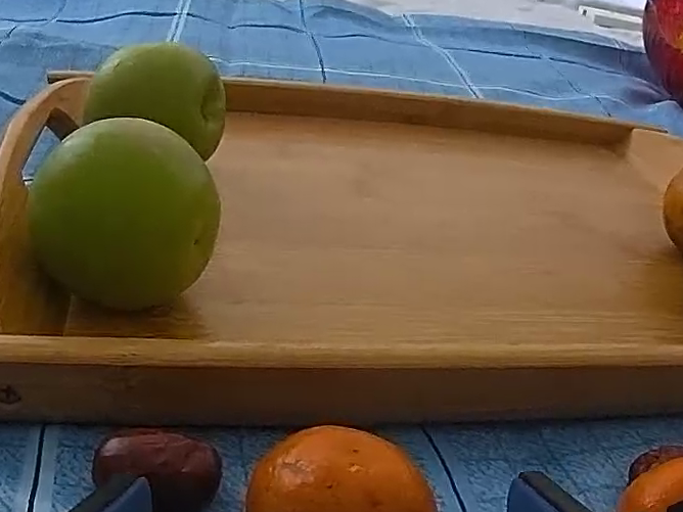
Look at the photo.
Using screen coordinates where y increases downward, is the dy needed to move a cursor from the small orange fruit at pixel [336, 510] to the green fruit at pixel [121, 200] negative or positive?

negative

Which of the two gets the smaller horizontal pixel coordinate, the green fruit at pixel [121, 200] or the small orange fruit at pixel [336, 510]?

the green fruit

Poking the green fruit at pixel [121, 200] so it drifts toward the small orange fruit at pixel [336, 510]: right or left side, as the camera sees it?

left

